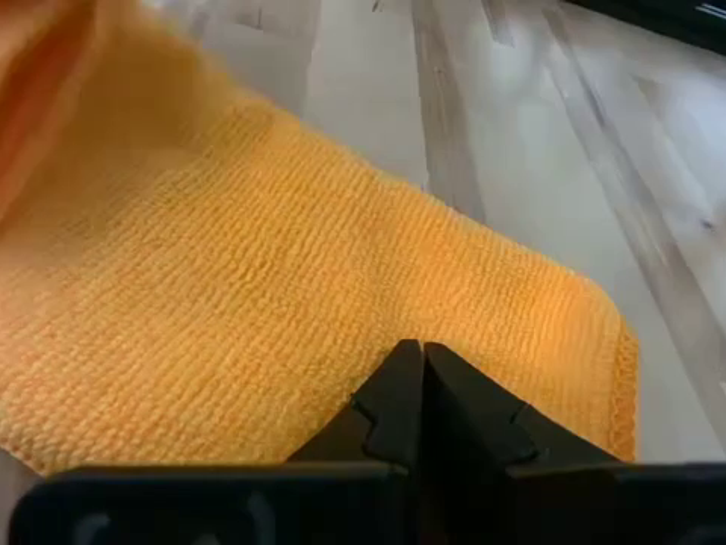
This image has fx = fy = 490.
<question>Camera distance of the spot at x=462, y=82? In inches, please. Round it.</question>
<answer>8</answer>
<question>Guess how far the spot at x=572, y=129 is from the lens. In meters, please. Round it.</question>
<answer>0.21</answer>
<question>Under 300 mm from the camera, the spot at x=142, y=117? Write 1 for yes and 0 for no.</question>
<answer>1</answer>
